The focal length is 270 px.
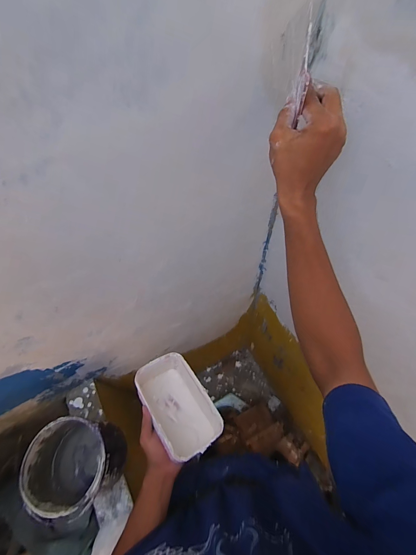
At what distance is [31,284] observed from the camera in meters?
0.441

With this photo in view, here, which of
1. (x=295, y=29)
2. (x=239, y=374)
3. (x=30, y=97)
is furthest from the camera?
(x=239, y=374)

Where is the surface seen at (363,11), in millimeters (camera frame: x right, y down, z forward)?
(170, -290, 295)

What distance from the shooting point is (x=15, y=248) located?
37.6 centimetres

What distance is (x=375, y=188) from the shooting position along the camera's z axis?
1.212 feet

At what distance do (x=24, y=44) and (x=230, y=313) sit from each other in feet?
2.881

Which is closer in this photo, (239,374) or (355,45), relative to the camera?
(355,45)

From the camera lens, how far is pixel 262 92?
15.00 inches

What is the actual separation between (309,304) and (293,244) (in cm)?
8.2

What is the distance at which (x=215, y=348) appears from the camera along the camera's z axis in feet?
5.139

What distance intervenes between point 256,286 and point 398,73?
0.713 meters

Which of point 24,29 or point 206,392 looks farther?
point 206,392

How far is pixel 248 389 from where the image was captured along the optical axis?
1.506 m

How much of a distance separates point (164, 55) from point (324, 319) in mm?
354

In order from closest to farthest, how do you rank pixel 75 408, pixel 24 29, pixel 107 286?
1. pixel 24 29
2. pixel 107 286
3. pixel 75 408

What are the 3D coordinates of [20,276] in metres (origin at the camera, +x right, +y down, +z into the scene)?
(-0.287, -0.002, 0.416)

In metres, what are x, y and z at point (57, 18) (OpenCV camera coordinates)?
(-0.128, -0.221, 0.232)

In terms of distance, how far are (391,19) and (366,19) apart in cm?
3.3

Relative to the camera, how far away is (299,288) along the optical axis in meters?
0.364

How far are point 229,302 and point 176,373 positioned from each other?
14.27 inches

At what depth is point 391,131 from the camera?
12.65 inches

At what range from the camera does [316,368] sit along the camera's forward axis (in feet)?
1.171

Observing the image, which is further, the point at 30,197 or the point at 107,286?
the point at 107,286
